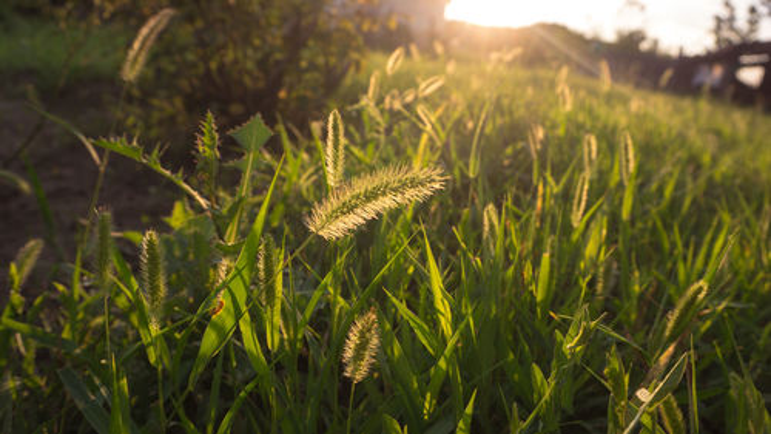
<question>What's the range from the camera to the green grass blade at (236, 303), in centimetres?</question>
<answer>Looks like 30.0 centimetres.</answer>
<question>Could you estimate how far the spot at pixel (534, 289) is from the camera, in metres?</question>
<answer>0.396 metres or so.</answer>
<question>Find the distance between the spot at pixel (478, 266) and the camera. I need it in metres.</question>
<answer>0.394 metres.</answer>
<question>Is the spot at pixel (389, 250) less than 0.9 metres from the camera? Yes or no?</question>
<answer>Yes.</answer>
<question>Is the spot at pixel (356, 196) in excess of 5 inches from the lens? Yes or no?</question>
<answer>Yes.</answer>
